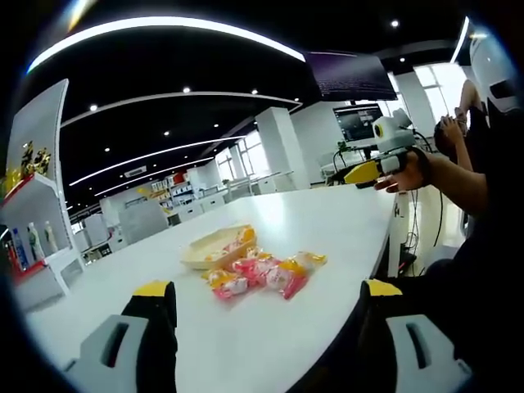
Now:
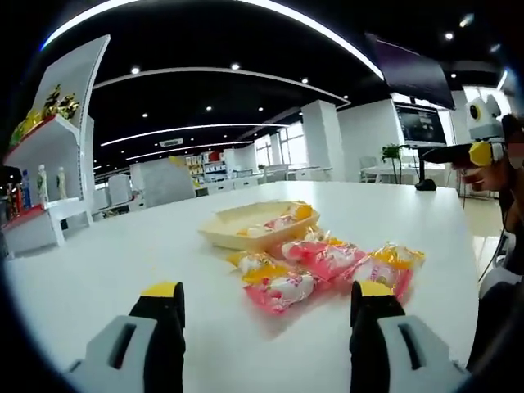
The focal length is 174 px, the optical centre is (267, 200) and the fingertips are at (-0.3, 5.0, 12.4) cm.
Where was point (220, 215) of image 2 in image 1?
[192, 246]
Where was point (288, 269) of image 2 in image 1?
[235, 276]
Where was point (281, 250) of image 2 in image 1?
[232, 266]
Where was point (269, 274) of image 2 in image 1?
[224, 280]
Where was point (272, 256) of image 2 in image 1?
[226, 270]
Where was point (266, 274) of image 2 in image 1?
[222, 281]
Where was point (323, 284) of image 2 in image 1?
[252, 282]
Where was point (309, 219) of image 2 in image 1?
[250, 241]
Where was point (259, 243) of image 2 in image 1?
[218, 264]
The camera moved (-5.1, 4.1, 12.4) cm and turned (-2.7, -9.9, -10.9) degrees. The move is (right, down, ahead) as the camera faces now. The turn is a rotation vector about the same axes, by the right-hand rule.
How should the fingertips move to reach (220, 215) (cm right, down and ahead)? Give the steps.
In image 1: (192, 246)
Lens distortion: small
Without the rotation = (192, 246) rotated by (2.7, 9.9, 10.9) degrees = (220, 224)
Disparity in y = 224 − 215 = 9 px, too small to triangulate
Depth ≈ 36.8 cm
Right of the camera ≈ -10.3 cm
Down from the camera ≈ 3.4 cm
Offset = (right, down, depth) − fingertips = (-10.3, 3.4, 36.8) − (-0.3, 5.0, 12.4) = (-10.0, -1.6, 24.4) cm
If I closed now, would that point be between the fingertips? no
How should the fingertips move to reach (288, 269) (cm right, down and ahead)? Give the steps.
In image 1: (235, 276)
Lens distortion: too large to triangulate
Depth ≈ 15.4 cm
Right of the camera ≈ 2.0 cm
Down from the camera ≈ 6.6 cm
Offset = (right, down, depth) − fingertips = (2.0, 6.6, 15.4) − (-0.3, 5.0, 12.4) = (2.3, 1.6, 3.0) cm
If I closed now, would that point be between the fingertips? no
